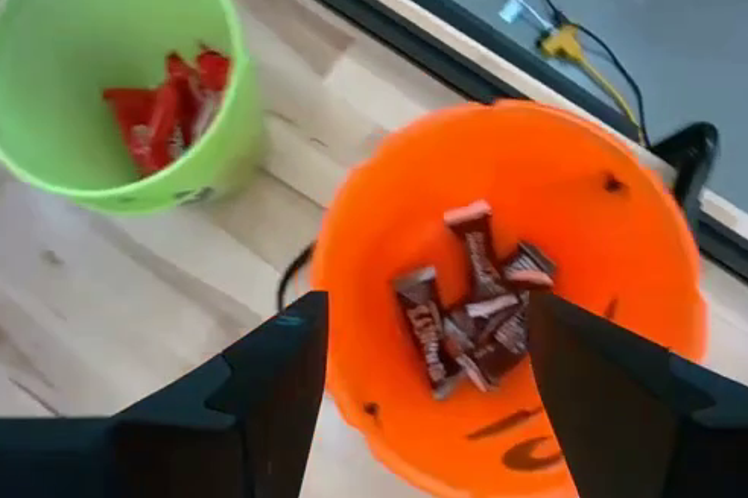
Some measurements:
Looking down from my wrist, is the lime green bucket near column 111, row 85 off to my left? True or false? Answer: True
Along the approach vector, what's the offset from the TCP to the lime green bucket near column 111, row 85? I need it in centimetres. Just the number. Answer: 26.8
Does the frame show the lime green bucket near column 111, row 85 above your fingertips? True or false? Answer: True
